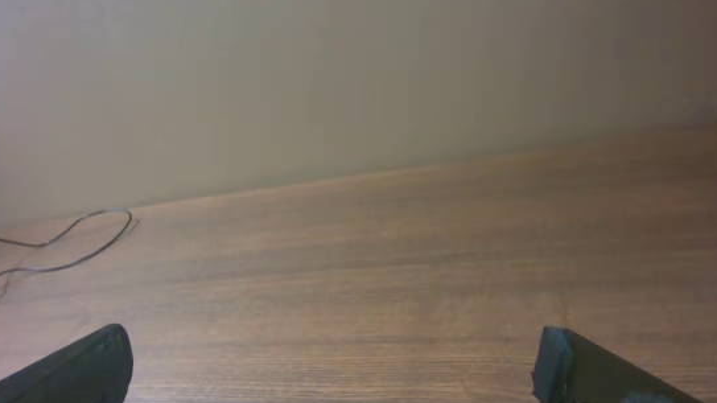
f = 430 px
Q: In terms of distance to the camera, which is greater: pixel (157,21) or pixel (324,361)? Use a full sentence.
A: Of pixel (157,21) and pixel (324,361), the camera is farther from pixel (157,21).
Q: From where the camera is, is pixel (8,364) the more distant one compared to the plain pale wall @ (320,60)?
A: no
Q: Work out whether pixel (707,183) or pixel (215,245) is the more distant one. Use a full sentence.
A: As for pixel (707,183) and pixel (215,245), the farther away is pixel (215,245).
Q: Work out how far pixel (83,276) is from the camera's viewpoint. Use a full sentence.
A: Seen from the camera, pixel (83,276) lies at a depth of 547 millimeters.
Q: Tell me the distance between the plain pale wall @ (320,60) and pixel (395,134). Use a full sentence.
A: Pixel (395,134) lies at a distance from the plain pale wall @ (320,60) of about 147 millimeters.
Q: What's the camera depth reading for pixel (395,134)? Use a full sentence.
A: The estimated depth of pixel (395,134) from the camera is 614 millimeters.
